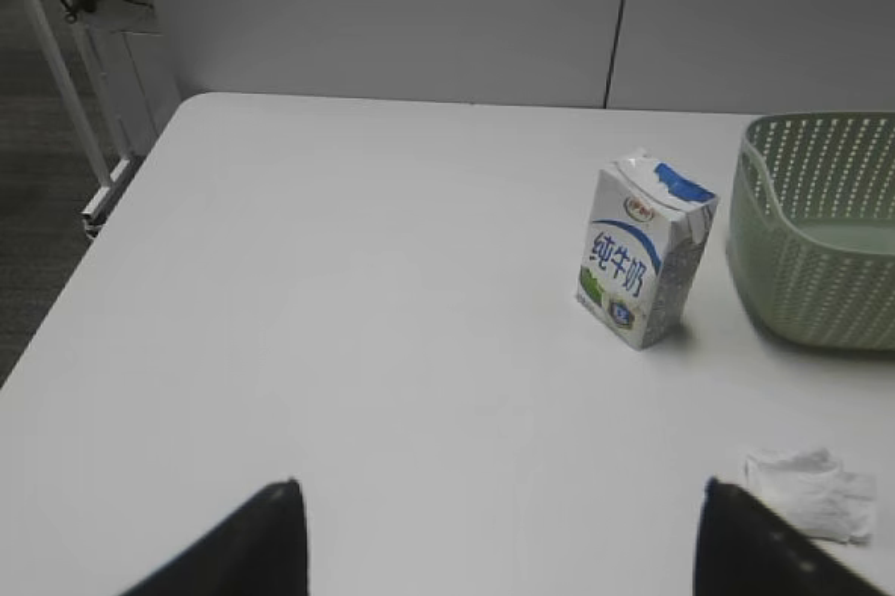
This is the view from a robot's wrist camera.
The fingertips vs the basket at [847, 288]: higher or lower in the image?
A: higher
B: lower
B
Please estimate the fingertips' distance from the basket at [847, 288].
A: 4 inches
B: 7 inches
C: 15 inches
C
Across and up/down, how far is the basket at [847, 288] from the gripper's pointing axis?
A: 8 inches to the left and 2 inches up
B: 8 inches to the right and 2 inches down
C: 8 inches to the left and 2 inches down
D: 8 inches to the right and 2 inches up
B
